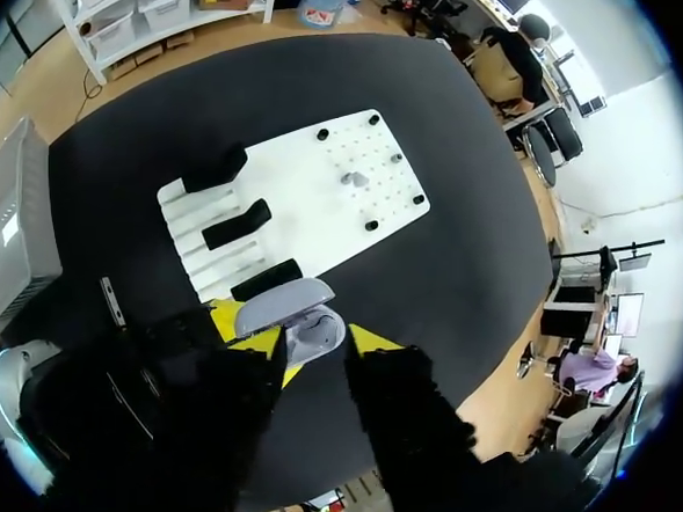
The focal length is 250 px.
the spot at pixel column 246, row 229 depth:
21 cm
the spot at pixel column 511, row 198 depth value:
40 cm
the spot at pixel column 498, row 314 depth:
37 cm
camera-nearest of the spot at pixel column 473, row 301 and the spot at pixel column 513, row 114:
the spot at pixel column 473, row 301
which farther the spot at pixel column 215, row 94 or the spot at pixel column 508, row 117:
the spot at pixel column 508, row 117
